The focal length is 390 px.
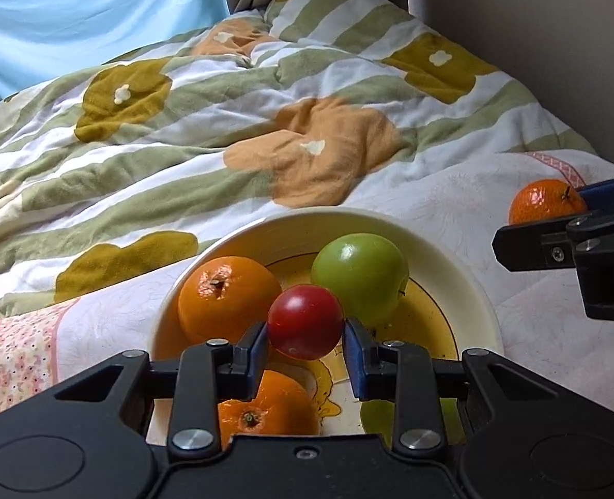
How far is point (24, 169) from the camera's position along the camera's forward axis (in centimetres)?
67.8

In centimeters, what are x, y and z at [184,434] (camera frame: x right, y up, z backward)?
(-2.2, -3.4, -6.3)

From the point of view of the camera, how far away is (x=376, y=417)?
0.158 meters

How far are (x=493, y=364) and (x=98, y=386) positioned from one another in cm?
10.2

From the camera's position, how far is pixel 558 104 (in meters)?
0.753

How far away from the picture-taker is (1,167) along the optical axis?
69.8cm

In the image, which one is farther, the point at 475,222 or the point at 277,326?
the point at 475,222

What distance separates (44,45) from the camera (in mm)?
977

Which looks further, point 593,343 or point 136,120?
point 136,120

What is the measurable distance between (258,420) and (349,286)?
0.083m

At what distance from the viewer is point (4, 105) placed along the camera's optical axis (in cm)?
84.9

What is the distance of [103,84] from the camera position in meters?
0.760

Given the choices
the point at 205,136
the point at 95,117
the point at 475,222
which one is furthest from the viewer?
the point at 95,117

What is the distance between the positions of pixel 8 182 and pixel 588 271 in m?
0.962

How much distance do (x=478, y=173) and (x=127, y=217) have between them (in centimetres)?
50.7

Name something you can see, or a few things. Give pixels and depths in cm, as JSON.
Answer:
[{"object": "mandarin", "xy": [546, 202], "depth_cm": 12.7}, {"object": "cream fruit bowl", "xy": [463, 276], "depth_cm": 21.3}, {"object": "red tomato", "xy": [305, 322], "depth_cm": 13.9}, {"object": "wall", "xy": [597, 12], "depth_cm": 50.8}]

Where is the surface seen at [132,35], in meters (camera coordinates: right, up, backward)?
(-0.612, 0.742, -1.095)

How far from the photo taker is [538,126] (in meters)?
0.529
